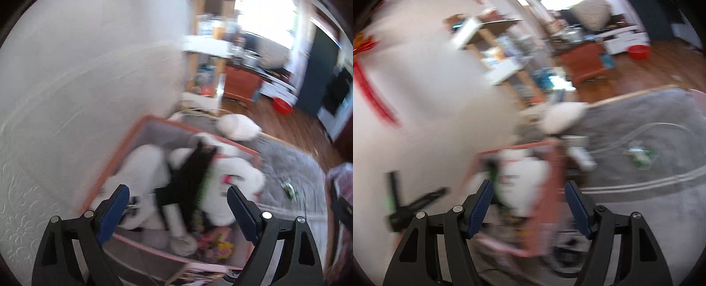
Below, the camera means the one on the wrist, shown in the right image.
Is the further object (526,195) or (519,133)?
(519,133)

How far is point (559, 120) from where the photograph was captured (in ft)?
1.606

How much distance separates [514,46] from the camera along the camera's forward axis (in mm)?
586

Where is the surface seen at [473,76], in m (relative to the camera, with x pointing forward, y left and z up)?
(0.590, 0.272, 0.357)

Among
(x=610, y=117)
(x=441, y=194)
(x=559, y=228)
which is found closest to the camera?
(x=441, y=194)

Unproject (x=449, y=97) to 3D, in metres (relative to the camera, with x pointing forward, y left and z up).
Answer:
(0.480, 0.328, 0.208)

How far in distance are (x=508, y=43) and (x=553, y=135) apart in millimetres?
530

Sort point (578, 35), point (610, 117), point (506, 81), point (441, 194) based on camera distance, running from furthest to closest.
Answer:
point (578, 35), point (506, 81), point (610, 117), point (441, 194)

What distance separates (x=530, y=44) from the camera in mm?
807

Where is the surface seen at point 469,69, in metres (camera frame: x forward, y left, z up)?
(0.572, 0.295, 0.396)

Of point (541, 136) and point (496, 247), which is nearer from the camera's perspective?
point (496, 247)

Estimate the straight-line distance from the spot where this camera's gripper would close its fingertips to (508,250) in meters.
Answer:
0.219

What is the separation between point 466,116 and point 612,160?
0.570 metres

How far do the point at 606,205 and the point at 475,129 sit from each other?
0.558 meters

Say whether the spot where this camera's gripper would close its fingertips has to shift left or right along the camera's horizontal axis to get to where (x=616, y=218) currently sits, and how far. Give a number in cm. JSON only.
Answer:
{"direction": "right", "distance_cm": 5.9}

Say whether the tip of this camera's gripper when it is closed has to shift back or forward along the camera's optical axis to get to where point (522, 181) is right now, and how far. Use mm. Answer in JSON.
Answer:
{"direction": "forward", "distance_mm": 189}

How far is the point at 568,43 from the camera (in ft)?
3.425

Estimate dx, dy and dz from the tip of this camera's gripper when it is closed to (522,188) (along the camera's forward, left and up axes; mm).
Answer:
(187, 12, -66)

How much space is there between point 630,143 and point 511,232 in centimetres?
42.4

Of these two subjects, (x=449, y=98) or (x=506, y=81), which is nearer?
(x=449, y=98)

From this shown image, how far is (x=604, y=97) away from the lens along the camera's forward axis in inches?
41.66

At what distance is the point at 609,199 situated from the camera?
0.267 m

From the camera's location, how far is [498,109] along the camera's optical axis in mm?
691

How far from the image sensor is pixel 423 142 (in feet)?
1.245

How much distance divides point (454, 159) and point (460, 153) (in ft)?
0.110

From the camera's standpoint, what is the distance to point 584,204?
8.2 centimetres

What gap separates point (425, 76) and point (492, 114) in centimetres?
38.6
